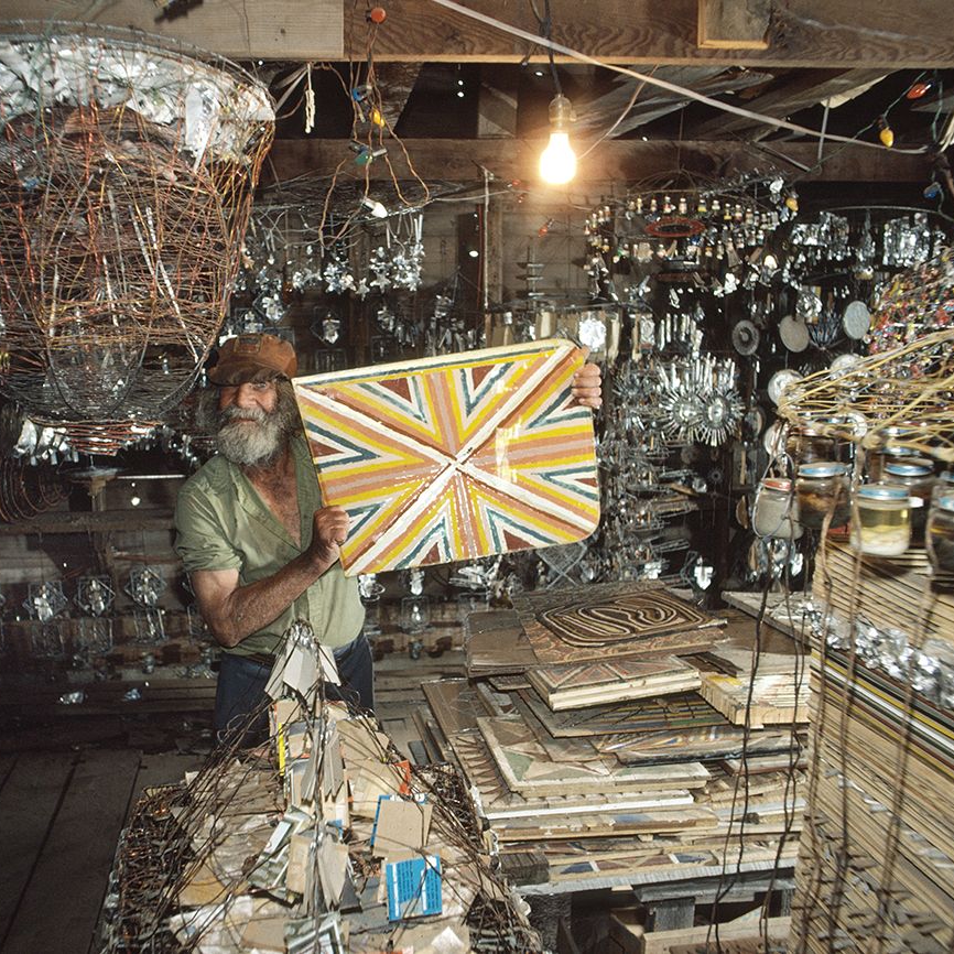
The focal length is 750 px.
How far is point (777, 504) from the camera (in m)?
1.699
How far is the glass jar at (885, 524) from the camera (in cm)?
133.2
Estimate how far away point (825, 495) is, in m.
1.556
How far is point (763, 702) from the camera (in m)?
2.422
